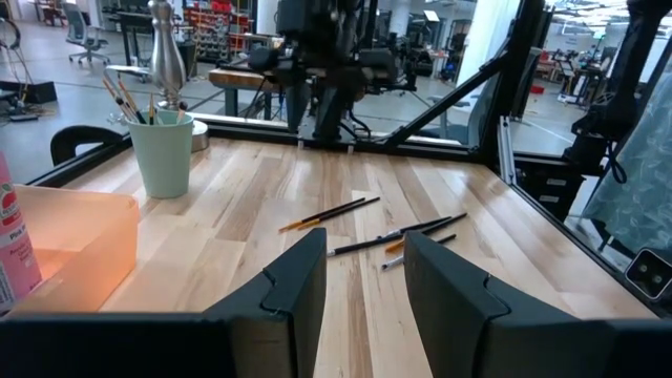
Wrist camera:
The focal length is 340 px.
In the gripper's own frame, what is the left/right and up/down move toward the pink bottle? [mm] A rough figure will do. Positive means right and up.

(-256, -88)

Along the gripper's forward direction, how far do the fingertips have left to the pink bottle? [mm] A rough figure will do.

127

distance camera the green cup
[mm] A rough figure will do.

434

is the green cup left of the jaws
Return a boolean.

True

